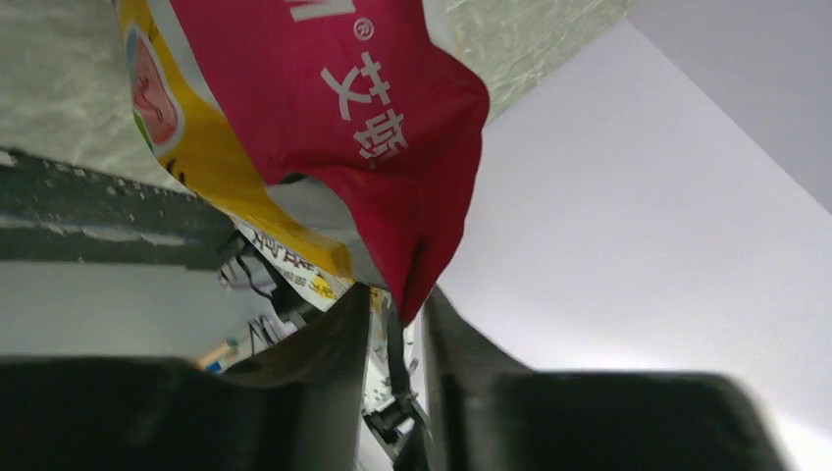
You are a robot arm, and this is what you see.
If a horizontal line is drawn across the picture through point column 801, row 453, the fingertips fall above it.
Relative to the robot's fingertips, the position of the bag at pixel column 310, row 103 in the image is higher.
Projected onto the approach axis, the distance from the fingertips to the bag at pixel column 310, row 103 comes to 37 mm.
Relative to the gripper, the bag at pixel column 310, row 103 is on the left.
